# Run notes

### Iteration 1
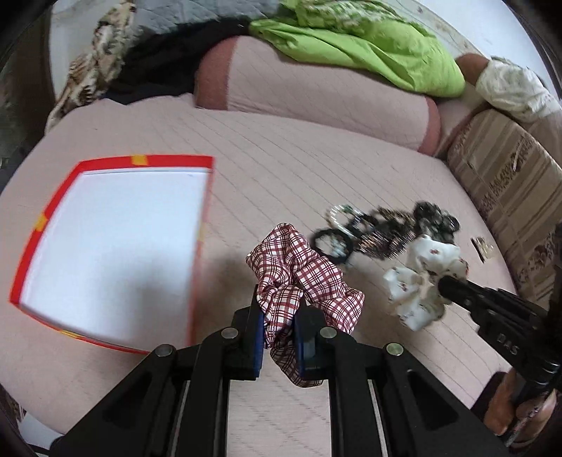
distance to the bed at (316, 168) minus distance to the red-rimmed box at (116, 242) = 164 mm.
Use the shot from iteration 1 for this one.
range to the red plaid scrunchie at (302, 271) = 123 mm.

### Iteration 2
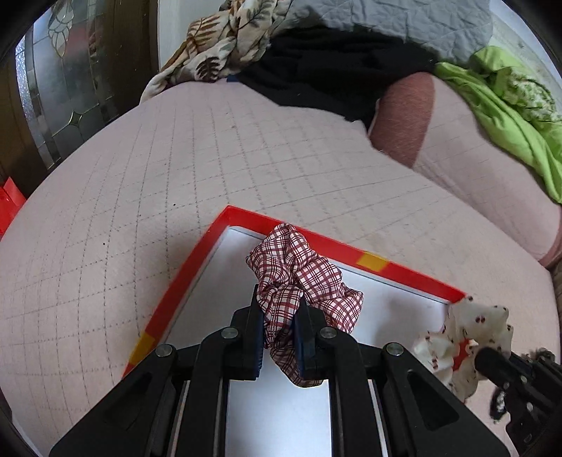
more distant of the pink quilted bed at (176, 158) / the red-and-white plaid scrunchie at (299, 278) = The pink quilted bed.
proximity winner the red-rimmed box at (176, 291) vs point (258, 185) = The red-rimmed box at (176, 291).
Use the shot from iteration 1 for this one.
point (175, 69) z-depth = 426 mm.
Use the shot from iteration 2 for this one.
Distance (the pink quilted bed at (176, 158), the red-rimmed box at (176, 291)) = 202 mm.
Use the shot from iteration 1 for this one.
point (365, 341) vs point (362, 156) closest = Point (365, 341).
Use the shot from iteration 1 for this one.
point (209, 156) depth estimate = 288 mm.
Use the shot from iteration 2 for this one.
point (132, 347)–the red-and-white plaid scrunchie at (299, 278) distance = 139 mm.
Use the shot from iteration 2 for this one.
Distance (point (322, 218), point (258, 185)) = 82 mm.
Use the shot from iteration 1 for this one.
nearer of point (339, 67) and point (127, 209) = Point (127, 209).
